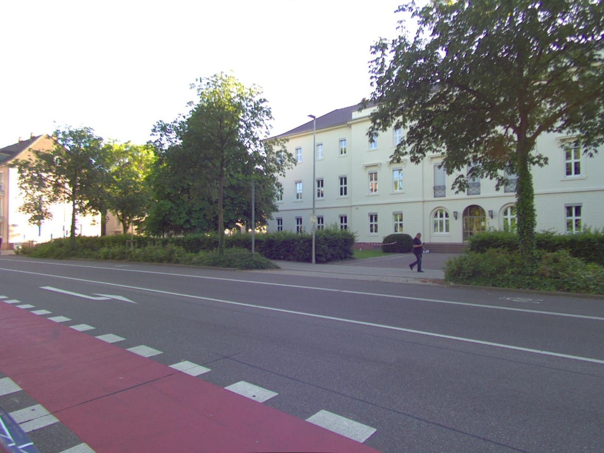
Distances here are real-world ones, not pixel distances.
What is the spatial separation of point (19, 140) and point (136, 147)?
101 ft

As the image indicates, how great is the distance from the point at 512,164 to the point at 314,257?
37.8 ft

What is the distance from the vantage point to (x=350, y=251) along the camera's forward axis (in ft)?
79.7

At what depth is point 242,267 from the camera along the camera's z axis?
1796 cm

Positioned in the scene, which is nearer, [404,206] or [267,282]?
[267,282]

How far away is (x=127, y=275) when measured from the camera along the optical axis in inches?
598

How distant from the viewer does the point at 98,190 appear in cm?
3054

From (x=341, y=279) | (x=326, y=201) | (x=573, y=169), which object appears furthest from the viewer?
(x=326, y=201)

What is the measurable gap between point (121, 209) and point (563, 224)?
30.8 metres

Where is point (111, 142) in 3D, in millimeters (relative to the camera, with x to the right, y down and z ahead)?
(-23611, -10073, 46099)

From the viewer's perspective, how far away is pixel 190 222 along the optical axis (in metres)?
32.1

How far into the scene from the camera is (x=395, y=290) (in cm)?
1094

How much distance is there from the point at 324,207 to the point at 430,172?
12032 mm

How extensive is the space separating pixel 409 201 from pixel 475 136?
24.1 metres

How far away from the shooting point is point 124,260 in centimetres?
2544

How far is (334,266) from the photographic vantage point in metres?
21.2

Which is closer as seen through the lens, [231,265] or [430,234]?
[231,265]

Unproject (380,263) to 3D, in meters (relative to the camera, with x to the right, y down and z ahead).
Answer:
(4.76, 2.16, 22.96)

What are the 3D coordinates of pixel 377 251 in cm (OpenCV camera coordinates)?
(682, 220, 3415)

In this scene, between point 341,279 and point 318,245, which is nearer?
point 341,279

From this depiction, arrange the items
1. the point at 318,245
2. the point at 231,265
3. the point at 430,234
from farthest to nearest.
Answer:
the point at 430,234
the point at 318,245
the point at 231,265

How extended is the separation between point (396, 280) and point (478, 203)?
2114cm

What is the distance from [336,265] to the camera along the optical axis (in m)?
21.8
